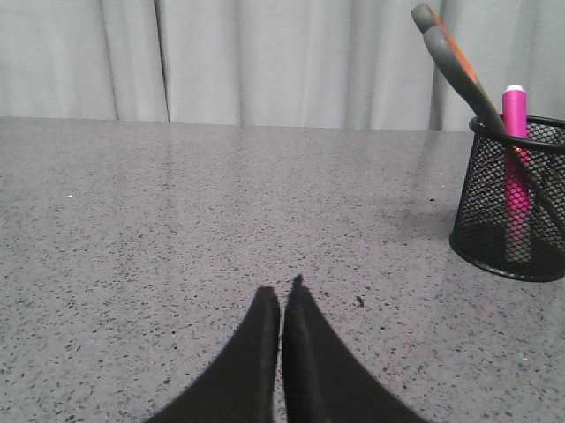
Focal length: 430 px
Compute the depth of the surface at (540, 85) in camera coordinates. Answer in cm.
70.6
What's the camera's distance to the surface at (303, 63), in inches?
24.8
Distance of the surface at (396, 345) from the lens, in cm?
23.4
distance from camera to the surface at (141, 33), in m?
0.582
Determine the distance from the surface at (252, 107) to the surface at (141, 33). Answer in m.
0.185
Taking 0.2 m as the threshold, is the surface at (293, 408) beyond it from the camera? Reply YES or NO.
NO.
